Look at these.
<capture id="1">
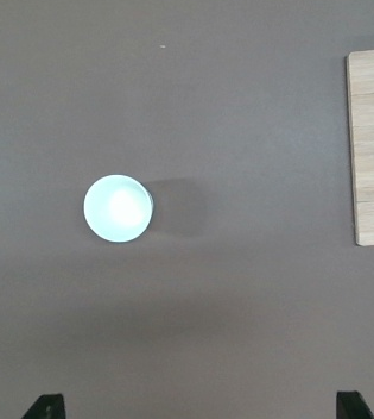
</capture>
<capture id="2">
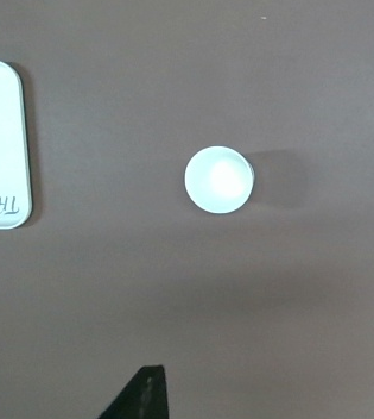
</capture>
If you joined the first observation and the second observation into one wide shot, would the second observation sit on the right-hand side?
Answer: no
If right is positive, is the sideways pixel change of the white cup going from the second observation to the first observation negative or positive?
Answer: negative
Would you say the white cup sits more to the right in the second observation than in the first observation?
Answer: yes
